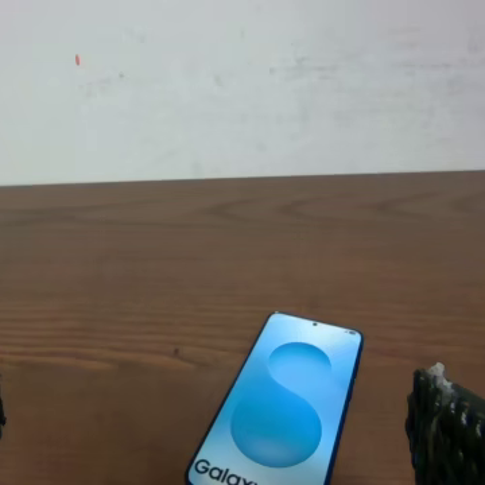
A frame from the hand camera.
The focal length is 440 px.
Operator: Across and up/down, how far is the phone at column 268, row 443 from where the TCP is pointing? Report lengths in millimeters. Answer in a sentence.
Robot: Lining the jaws up with the phone at column 268, row 443 requires a translation of 36 mm to the right and 147 mm down.
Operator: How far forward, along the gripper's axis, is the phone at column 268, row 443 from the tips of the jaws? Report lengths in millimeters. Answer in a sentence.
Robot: To be level with the phone at column 268, row 443, the gripper must still advance 108 mm.
